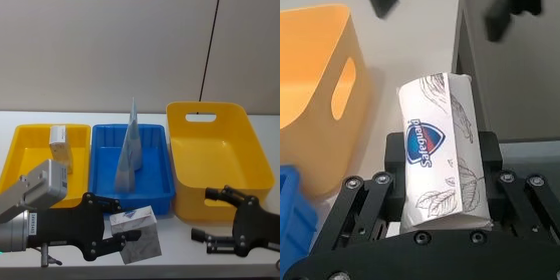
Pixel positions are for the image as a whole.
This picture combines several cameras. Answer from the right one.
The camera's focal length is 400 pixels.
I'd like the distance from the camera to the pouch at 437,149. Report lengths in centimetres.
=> Its depth is about 15.0 centimetres.
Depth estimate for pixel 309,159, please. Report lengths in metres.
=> Approximately 0.369 metres.
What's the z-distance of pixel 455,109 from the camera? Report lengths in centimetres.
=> Somewhere near 15.8 centimetres.
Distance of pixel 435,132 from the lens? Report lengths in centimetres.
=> 15.3 centimetres from the camera.
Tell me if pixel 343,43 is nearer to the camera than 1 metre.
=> yes
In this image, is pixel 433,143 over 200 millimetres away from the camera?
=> no
